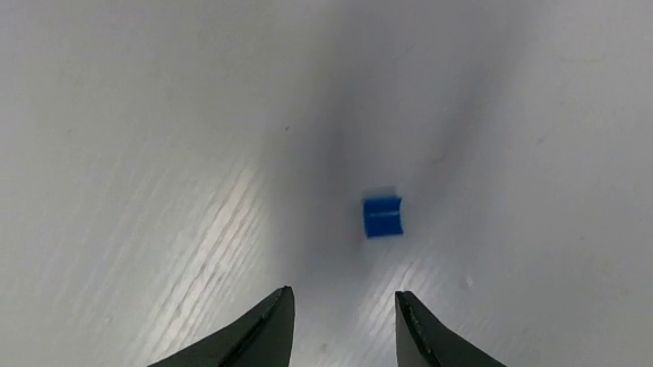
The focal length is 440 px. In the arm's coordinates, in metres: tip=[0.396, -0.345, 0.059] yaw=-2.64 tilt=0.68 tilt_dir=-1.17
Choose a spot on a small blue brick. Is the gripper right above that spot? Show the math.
Small blue brick: pixel (383, 221)
Going straight down, the gripper lands at: (338, 262)
Gap right in the image ≈ 0.018 m
Gap up in the image ≈ 0.019 m
Image right, in the arm's axes = (cos(yaw), sin(yaw)) = (cos(-2.64), sin(-2.64)) = (-0.877, -0.481)
Image up, in the arm's axes = (-sin(yaw), cos(yaw)) = (0.481, -0.877)
Move = gap right × image right + gap up × image up = 0.018 × (-0.877, -0.481) + 0.019 × (0.481, -0.877) = (-0.007, -0.025) m
Goal = tip + move = (0.396, -0.345) + (-0.007, -0.025) = (0.389, -0.370) m
Distance to move = √((-0.007)² + (-0.025)²) = 0.026 m
Lined up (within 0.02 m)? 0.026 ≥ 0.02, so no
